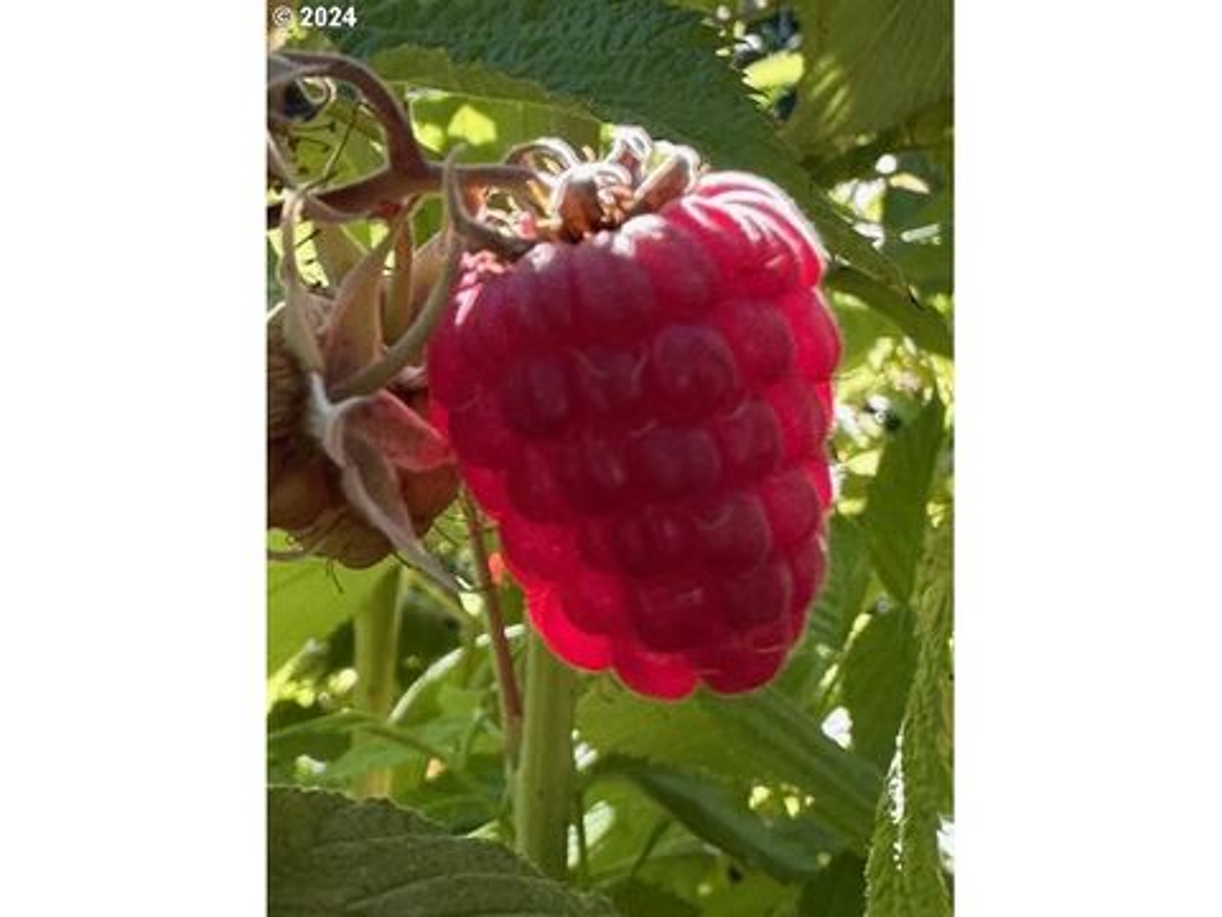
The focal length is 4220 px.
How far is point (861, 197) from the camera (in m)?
0.264
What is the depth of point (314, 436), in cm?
20.7
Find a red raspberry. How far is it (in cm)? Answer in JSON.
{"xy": [655, 434], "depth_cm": 21.4}
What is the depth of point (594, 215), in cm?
21.6
